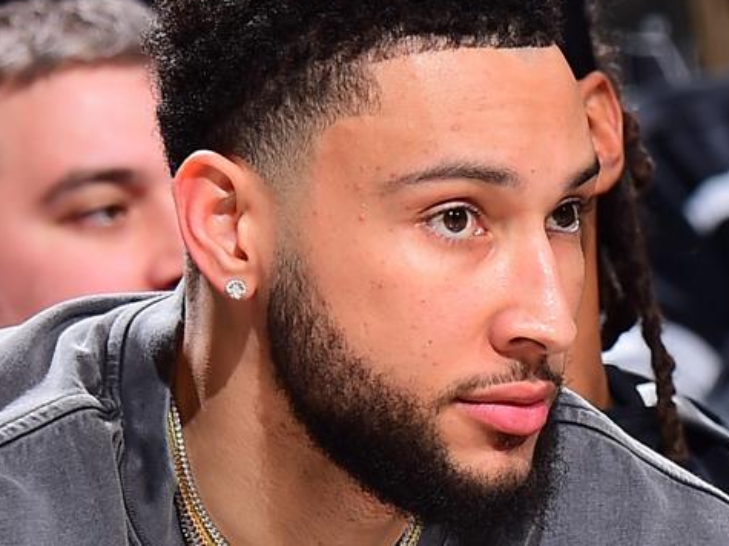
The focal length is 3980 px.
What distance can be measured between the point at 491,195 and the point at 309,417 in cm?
26

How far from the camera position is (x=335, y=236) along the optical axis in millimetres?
3150

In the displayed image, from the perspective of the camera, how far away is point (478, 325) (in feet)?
10.2

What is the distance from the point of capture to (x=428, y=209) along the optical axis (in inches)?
123

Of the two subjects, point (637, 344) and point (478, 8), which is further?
point (637, 344)

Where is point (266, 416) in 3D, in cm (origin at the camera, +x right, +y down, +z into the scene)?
(-8, 12, 333)

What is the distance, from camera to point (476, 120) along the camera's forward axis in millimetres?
3109

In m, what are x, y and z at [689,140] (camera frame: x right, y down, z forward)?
(0.53, -0.22, 6.52)

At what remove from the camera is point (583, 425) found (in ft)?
11.5

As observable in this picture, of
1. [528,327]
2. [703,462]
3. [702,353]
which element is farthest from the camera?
[702,353]

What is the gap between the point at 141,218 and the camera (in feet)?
15.0

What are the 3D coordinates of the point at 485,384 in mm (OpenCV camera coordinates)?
(94, 87, 3101)

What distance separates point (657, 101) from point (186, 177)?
342 centimetres

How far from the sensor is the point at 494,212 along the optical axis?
314 centimetres

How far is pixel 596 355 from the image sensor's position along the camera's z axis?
3.89 meters

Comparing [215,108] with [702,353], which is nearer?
[215,108]

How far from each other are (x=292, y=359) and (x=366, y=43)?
27 cm

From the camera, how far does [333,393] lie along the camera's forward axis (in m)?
3.19

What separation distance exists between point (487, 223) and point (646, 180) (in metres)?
1.08

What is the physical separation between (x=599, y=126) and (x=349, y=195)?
32.2 inches

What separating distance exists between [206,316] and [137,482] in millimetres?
155

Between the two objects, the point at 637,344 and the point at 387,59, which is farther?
the point at 637,344

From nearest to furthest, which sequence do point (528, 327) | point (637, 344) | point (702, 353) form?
point (528, 327) < point (637, 344) < point (702, 353)
